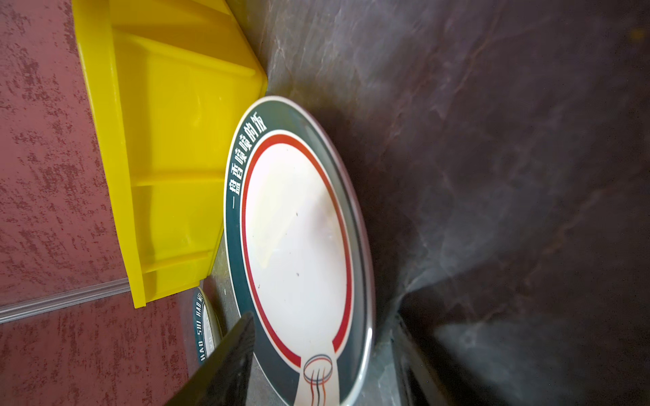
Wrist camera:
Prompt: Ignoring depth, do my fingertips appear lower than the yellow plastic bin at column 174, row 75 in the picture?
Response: yes

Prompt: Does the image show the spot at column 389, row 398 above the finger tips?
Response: no

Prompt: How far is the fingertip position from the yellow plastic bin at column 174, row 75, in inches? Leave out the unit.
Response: 5.9

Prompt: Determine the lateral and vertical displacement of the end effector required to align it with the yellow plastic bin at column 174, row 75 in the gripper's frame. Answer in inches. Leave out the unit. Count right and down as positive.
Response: [-3.4, -3.5]

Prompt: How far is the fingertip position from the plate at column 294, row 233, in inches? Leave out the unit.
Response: 2.5

